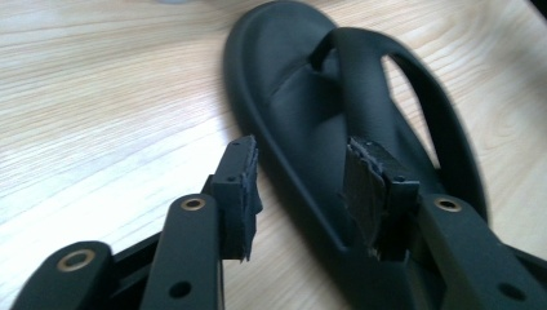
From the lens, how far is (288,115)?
0.570ft

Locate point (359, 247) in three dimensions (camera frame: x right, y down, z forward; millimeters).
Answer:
(42, 45, 137)

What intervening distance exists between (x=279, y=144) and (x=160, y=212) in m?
0.074

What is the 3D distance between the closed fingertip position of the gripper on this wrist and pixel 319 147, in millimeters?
65

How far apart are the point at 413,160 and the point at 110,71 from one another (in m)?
0.205

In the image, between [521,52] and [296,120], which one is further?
[521,52]

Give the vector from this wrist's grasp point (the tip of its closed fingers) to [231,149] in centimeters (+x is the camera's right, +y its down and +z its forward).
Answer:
(-2.4, -0.4, -1.5)

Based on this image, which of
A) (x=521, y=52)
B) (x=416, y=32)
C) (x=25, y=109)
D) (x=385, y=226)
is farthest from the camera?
(x=521, y=52)

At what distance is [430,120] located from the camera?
0.198 metres

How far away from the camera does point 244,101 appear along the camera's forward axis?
0.166 metres

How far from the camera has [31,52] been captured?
15.1 centimetres

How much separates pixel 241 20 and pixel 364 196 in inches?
6.10

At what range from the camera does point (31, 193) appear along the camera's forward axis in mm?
129

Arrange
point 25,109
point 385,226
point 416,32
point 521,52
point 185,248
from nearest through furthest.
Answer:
point 185,248 → point 385,226 → point 25,109 → point 416,32 → point 521,52

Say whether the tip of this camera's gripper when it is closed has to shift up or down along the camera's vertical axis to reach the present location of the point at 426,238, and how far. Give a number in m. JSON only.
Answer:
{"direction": "down", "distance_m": 0.018}

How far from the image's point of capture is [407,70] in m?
0.182

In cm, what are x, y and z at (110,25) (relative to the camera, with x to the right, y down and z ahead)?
(-10.1, -8.0, 17.2)

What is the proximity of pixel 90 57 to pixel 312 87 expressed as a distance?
13.5cm

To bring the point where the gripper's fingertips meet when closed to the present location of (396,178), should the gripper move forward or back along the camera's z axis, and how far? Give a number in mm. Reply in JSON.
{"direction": "back", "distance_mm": 36}

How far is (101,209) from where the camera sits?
136 mm

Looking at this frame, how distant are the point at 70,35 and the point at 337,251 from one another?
19.4cm

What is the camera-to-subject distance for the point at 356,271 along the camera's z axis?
137mm

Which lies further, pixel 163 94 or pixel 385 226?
pixel 163 94

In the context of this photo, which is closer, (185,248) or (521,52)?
(185,248)

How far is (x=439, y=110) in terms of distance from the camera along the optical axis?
19.1 centimetres

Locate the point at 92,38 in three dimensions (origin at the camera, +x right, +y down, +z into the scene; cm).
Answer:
(-10.8, -7.0, 16.5)

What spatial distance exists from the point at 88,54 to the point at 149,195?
91 mm
